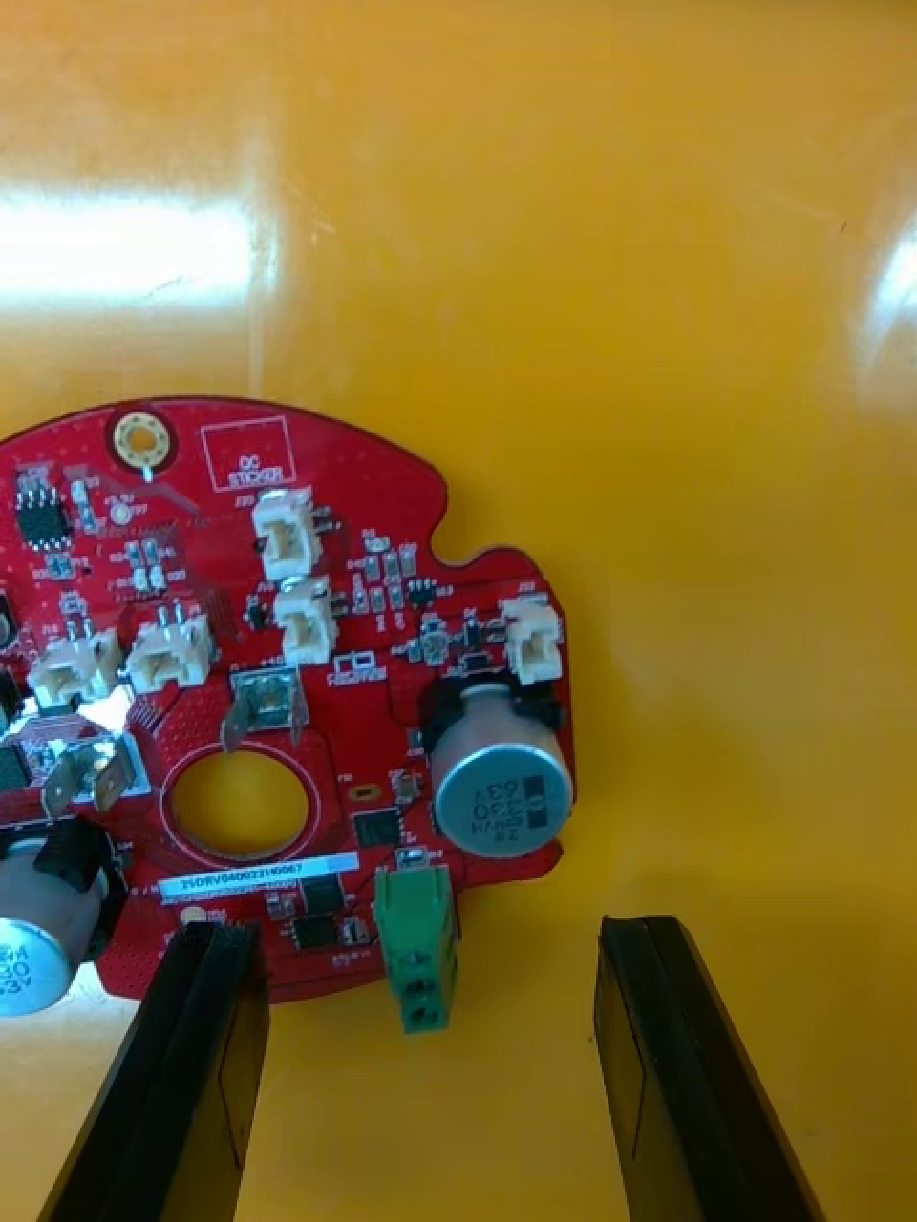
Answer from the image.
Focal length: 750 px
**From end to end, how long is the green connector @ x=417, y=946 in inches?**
0.8

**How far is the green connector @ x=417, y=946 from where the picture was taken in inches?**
3.9

